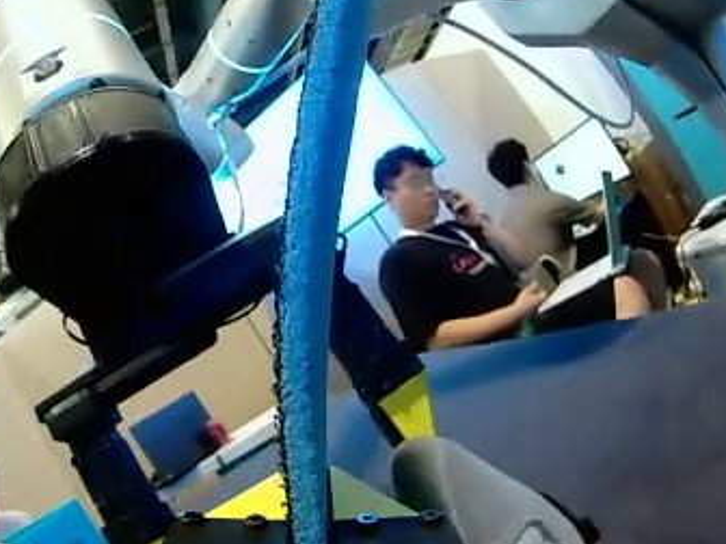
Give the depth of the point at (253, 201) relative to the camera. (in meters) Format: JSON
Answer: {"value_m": 1.98}
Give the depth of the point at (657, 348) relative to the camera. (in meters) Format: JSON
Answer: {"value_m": 0.31}
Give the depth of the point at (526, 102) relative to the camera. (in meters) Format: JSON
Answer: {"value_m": 2.83}
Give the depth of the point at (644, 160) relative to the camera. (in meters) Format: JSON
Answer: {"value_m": 2.28}
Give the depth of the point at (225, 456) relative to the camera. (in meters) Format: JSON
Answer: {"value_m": 1.57}
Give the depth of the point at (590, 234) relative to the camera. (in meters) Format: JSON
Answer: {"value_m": 1.87}
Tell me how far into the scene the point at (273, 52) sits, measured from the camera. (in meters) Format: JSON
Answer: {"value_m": 0.51}
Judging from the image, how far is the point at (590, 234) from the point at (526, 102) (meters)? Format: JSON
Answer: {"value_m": 1.38}
